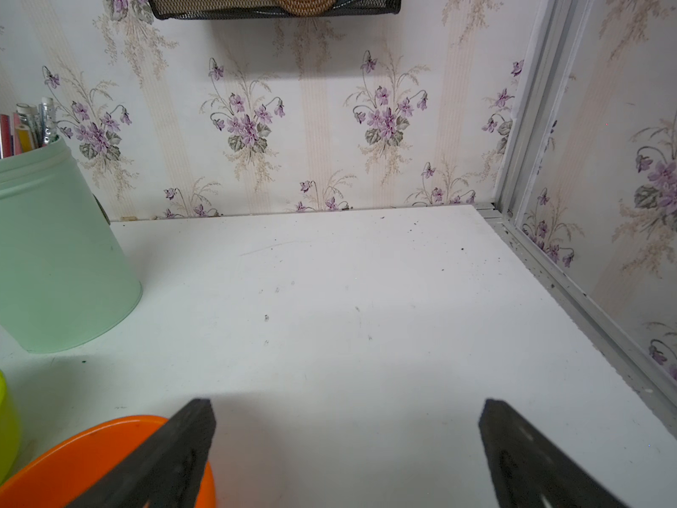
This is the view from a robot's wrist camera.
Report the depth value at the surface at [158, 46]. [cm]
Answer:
39.9 cm or so.
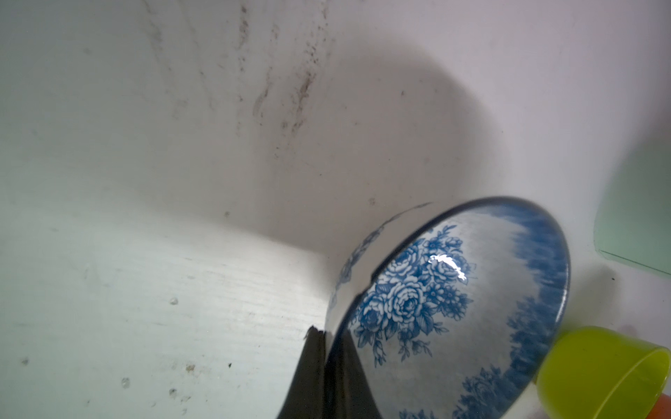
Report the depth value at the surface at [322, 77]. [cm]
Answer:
10.6 cm or so.
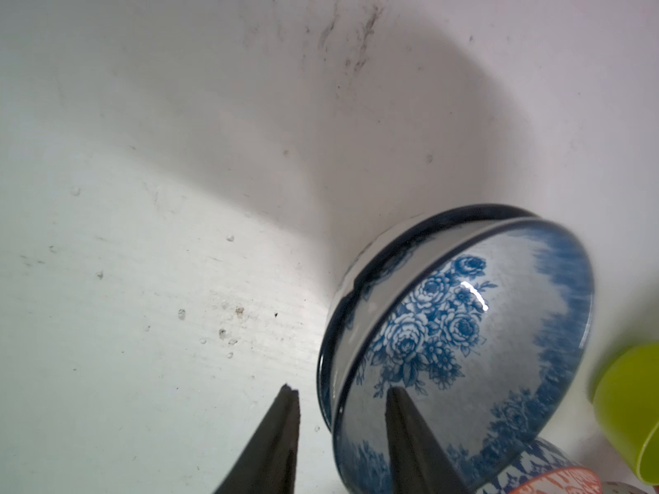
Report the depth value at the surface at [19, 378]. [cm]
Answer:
13.9 cm or so.
